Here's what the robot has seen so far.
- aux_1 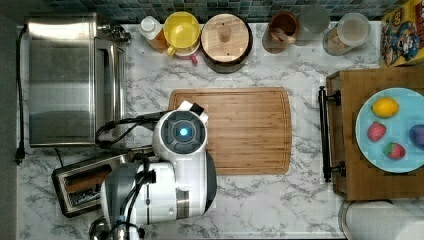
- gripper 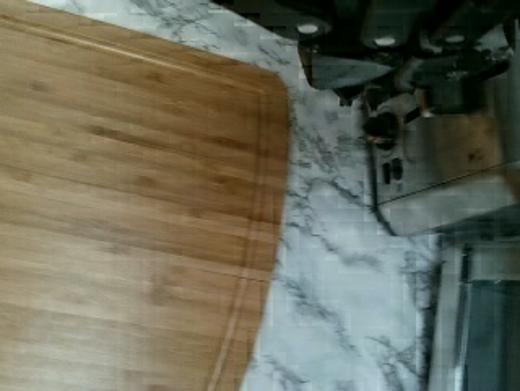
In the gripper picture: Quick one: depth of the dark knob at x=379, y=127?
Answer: Depth: 375 mm.
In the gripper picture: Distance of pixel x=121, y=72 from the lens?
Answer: The camera is 376 mm from pixel x=121, y=72.
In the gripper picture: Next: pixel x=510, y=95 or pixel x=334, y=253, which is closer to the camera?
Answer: Pixel x=510, y=95 is closest.
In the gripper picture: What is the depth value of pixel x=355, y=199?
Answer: About 424 mm.
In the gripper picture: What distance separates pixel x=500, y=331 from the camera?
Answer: 376 mm or so.
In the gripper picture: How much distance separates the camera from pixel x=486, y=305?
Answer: Pixel x=486, y=305 sits about 372 mm away.
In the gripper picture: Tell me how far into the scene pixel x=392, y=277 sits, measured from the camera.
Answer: Close to 420 mm.
